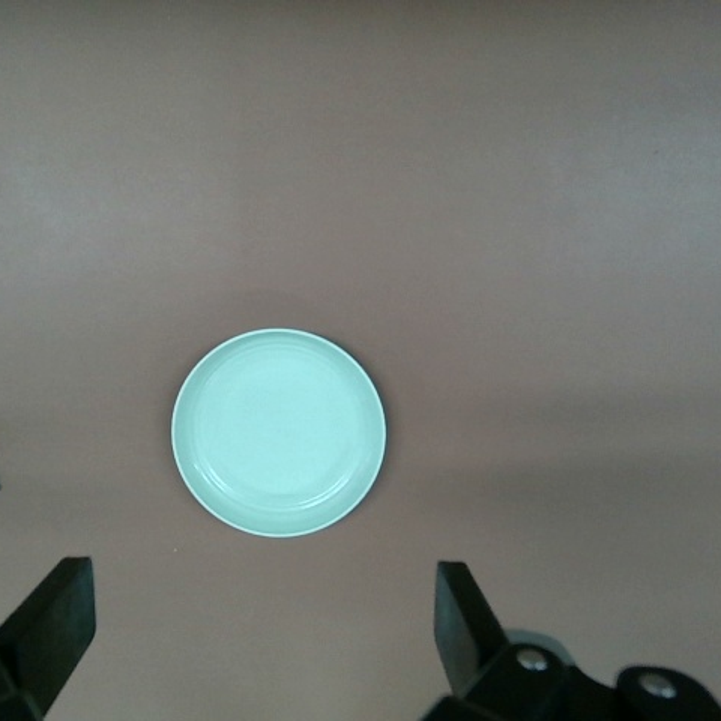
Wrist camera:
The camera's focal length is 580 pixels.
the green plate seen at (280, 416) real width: 199 mm
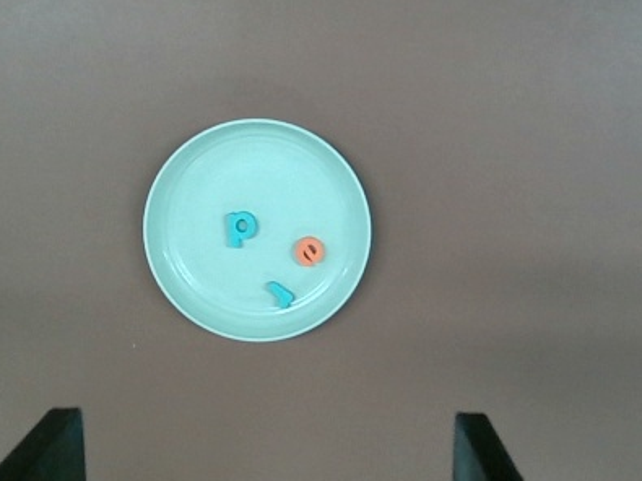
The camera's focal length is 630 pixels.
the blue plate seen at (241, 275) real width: 198 mm
